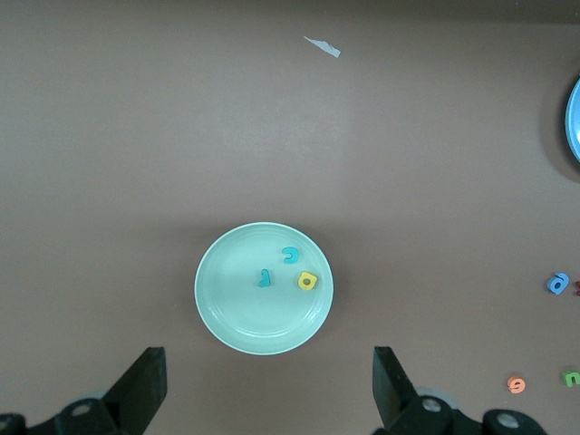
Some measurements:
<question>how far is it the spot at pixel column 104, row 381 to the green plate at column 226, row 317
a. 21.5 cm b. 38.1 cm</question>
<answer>a</answer>
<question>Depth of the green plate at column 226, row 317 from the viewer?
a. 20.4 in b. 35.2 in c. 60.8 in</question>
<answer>a</answer>
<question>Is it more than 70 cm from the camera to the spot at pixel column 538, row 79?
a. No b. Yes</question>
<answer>a</answer>
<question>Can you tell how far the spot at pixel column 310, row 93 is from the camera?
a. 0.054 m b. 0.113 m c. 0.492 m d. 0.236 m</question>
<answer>c</answer>
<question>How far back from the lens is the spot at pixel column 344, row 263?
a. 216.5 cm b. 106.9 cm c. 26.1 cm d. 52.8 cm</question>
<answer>d</answer>
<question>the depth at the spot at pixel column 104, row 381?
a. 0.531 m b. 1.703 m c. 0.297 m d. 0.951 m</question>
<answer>a</answer>
